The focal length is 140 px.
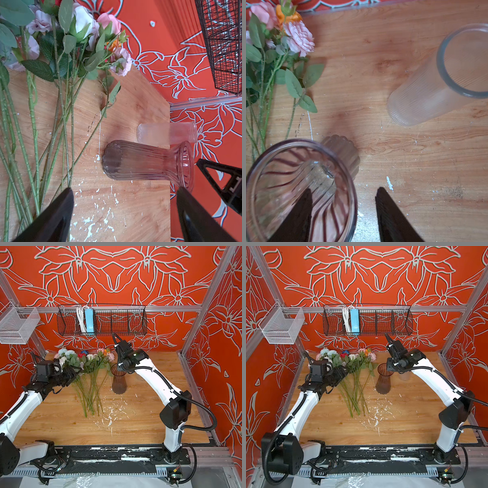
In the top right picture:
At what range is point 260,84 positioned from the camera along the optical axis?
0.280 m

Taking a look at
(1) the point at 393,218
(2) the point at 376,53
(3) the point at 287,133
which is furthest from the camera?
(2) the point at 376,53

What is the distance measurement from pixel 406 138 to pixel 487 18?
328 millimetres

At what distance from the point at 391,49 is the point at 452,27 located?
0.501 ft

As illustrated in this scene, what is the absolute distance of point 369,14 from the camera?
357mm

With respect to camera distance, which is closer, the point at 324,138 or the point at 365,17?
the point at 324,138

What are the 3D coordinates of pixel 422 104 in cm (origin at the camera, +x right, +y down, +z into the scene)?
(7.5, -2.2, 20.5)

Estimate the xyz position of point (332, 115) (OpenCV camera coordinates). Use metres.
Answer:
(-0.085, -0.013, 0.326)

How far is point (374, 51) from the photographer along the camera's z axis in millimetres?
347

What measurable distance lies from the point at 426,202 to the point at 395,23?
0.400 m

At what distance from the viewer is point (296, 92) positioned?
0.908ft

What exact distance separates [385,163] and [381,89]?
16.1 cm

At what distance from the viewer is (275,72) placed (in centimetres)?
30.6

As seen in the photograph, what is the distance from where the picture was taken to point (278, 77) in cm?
31.6

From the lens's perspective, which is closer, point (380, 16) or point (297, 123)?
point (297, 123)

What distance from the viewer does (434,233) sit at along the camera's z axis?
31.5 cm

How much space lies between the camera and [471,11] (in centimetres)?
36.9

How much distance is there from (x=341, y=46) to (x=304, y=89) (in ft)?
0.465

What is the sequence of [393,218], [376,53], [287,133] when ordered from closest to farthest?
[393,218] → [287,133] → [376,53]

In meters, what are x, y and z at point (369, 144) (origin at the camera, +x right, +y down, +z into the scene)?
(0.003, 0.051, 0.325)

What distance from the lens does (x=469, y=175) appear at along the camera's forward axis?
0.331m

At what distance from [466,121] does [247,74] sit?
1.609 ft

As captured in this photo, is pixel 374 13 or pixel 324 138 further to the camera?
pixel 374 13
